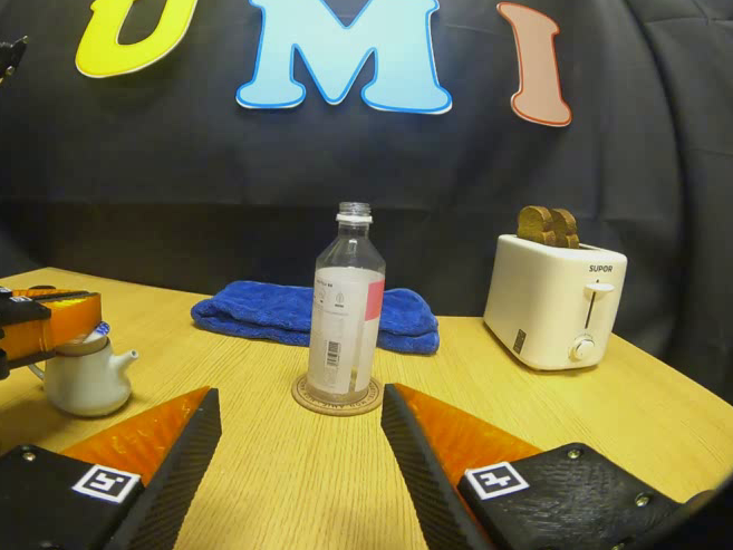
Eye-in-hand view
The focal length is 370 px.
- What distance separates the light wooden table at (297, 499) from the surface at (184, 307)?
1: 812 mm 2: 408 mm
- 2: 408 mm
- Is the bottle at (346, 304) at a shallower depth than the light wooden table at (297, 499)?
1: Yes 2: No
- 2: No
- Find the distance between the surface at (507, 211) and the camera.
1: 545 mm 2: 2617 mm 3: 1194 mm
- 1: 545 mm
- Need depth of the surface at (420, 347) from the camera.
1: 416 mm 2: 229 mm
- 1: 416 mm
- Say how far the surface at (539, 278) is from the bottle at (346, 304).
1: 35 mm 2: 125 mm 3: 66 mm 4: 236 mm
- 4: 236 mm
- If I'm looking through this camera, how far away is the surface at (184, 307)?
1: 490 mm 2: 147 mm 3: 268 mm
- 1: 490 mm
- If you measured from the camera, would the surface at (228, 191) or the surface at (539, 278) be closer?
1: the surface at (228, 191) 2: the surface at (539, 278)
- 2: the surface at (539, 278)
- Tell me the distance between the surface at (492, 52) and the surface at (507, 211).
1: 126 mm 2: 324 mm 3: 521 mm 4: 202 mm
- 2: 324 mm
